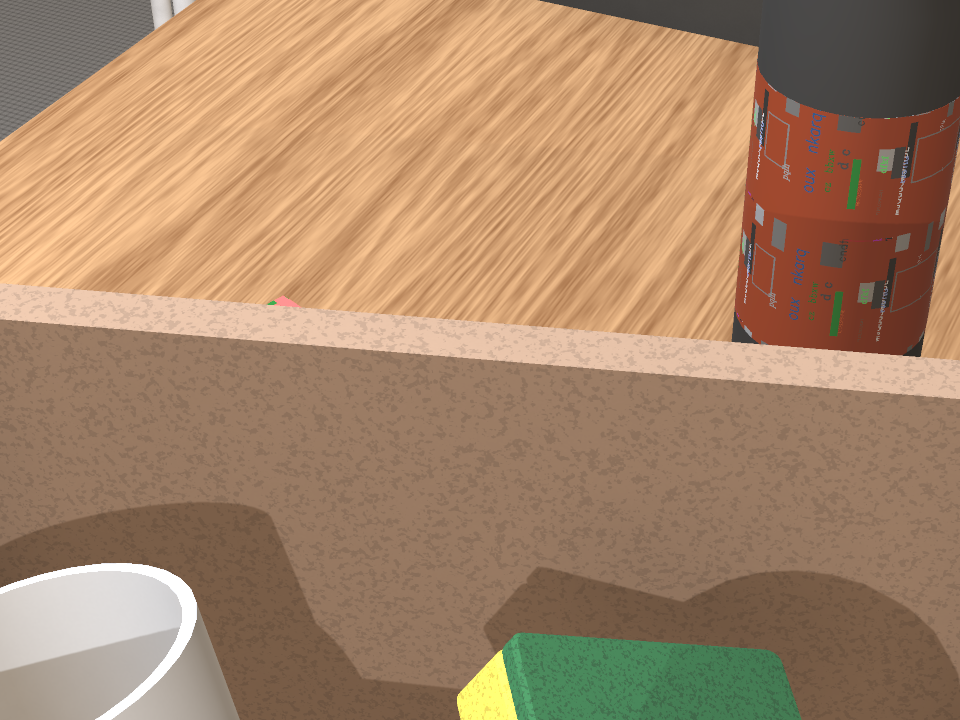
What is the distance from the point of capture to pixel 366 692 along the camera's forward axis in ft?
1.494

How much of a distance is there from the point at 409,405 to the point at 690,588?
0.082m

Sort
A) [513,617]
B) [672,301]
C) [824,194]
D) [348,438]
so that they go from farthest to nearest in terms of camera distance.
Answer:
[672,301], [824,194], [513,617], [348,438]

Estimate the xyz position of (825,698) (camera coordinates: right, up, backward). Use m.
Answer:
(0.086, -0.084, -0.430)

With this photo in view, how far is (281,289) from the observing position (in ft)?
2.570

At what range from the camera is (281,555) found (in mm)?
429

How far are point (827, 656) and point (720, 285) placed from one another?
375 millimetres

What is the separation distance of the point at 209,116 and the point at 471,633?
1.737 feet

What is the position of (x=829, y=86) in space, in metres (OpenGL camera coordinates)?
(0.120, 0.094, -0.597)

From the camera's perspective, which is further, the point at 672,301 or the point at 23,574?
the point at 672,301

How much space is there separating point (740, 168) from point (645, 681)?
52.3 centimetres

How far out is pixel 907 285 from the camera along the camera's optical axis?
2.133ft

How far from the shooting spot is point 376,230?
2.690 feet

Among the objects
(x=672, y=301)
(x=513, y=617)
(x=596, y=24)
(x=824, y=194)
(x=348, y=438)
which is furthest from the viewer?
(x=596, y=24)

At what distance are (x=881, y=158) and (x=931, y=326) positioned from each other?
0.539ft

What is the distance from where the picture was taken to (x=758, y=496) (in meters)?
0.393

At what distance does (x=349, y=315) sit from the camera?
15.53 inches

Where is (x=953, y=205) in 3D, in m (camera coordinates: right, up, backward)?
(0.226, 0.074, -0.829)

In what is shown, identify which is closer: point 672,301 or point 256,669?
point 256,669

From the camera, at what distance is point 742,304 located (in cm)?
68.5

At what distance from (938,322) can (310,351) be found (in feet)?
1.440

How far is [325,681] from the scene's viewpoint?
45.5 cm
